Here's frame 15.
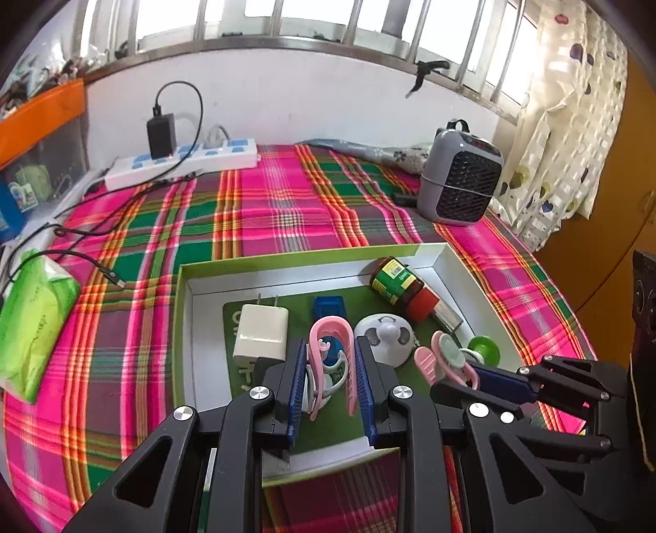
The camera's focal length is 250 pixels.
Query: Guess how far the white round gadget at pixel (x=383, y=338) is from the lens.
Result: Roughly 16.7 centimetres
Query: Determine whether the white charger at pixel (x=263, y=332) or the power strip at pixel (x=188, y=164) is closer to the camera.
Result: The white charger
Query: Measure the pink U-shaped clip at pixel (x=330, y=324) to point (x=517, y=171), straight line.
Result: Roughly 62.8 centimetres
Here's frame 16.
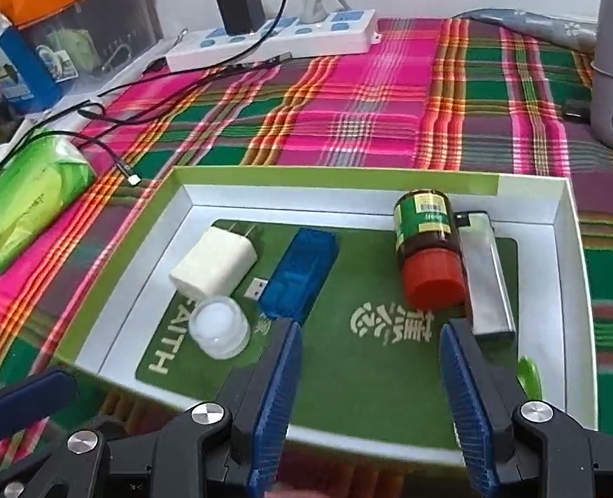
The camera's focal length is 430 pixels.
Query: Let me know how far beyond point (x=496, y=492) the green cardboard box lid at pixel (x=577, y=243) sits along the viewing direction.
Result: Roughly 10.1 centimetres
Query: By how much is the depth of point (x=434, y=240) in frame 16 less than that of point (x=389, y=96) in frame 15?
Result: 21.7 centimetres
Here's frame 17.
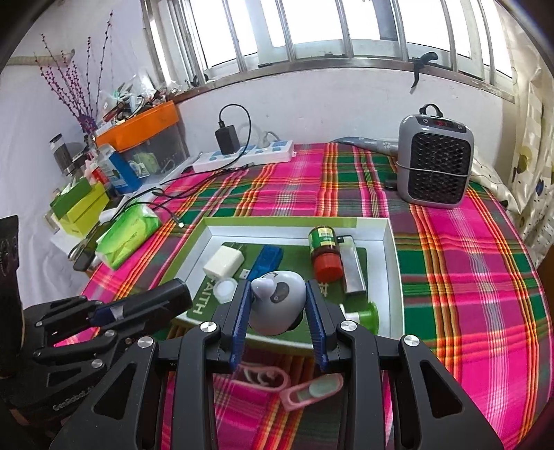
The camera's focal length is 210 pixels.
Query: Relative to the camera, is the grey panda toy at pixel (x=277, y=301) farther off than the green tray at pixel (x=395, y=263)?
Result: Nope
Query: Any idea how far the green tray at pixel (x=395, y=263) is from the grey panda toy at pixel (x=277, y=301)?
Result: Roughly 13.0 centimetres
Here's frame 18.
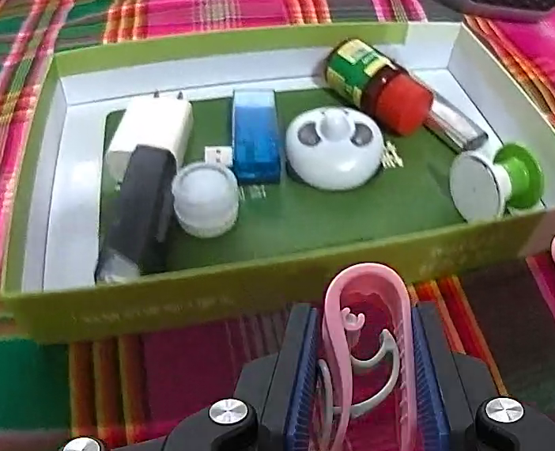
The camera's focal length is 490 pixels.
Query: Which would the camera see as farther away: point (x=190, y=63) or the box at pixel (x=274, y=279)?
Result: Point (x=190, y=63)
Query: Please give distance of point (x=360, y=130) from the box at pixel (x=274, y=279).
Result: Roughly 9.0 centimetres
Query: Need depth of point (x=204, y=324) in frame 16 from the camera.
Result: Roughly 20.5 centimetres
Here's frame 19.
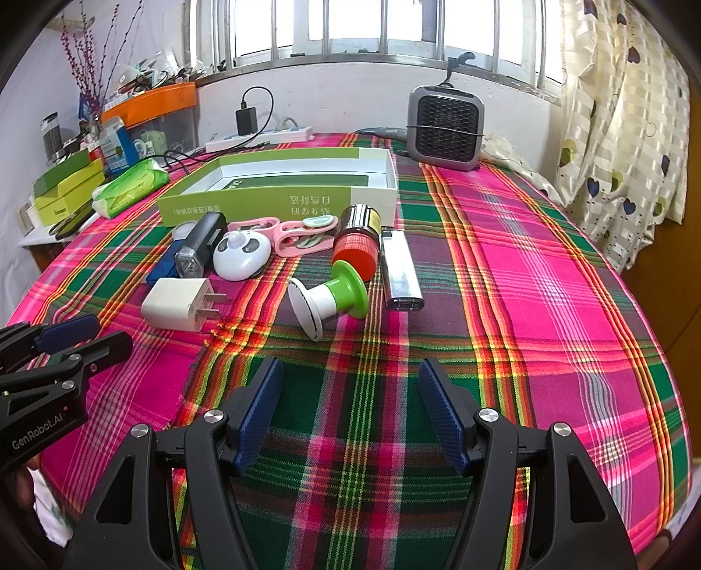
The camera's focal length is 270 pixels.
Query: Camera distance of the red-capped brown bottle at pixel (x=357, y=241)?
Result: Roughly 15.8 centimetres
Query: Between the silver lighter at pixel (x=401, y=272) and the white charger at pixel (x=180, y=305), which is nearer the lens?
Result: The white charger
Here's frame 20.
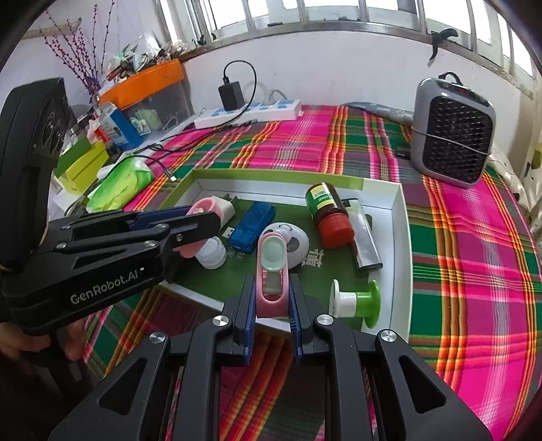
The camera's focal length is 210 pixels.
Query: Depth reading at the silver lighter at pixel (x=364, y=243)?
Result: Roughly 16.1 centimetres
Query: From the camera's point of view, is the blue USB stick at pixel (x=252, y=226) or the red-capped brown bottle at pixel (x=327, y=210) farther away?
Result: The blue USB stick
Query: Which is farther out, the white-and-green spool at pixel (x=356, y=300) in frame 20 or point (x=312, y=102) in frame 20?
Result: Point (x=312, y=102) in frame 20
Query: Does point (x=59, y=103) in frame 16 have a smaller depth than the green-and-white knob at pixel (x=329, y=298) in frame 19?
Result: Nope
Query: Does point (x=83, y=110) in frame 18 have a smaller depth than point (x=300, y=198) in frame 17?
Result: Yep
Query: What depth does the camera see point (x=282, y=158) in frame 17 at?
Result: Roughly 44.4 centimetres
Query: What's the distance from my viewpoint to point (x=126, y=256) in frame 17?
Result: Roughly 30.7 centimetres
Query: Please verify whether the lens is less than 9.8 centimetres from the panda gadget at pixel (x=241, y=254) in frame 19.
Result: Nope
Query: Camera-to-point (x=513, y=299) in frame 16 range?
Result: Roughly 19.2 centimetres
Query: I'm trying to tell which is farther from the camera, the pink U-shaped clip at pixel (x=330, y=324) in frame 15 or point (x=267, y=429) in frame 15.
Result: The pink U-shaped clip at pixel (x=330, y=324) in frame 15
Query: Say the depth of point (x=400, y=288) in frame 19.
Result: Roughly 15.8 centimetres
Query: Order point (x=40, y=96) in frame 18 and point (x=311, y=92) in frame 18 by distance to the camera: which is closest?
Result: Point (x=40, y=96) in frame 18
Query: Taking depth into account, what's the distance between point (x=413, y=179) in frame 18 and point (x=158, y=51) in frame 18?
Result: Roughly 14.8 centimetres
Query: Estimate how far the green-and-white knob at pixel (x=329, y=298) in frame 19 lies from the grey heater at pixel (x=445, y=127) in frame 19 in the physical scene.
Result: Roughly 35.2 centimetres
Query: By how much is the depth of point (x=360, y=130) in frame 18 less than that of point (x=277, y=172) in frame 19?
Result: 11.6 centimetres
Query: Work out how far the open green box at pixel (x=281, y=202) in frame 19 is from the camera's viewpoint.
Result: Roughly 21.5 centimetres
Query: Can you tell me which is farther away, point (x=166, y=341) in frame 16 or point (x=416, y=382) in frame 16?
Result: Point (x=166, y=341) in frame 16
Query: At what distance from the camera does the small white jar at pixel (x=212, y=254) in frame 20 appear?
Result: Roughly 17.5 centimetres
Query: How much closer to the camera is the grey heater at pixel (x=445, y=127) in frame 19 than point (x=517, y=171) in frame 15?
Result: 11.6 centimetres
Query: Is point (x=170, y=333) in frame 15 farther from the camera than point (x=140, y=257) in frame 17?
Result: Nope
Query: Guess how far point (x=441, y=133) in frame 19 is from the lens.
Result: Roughly 33.3 centimetres
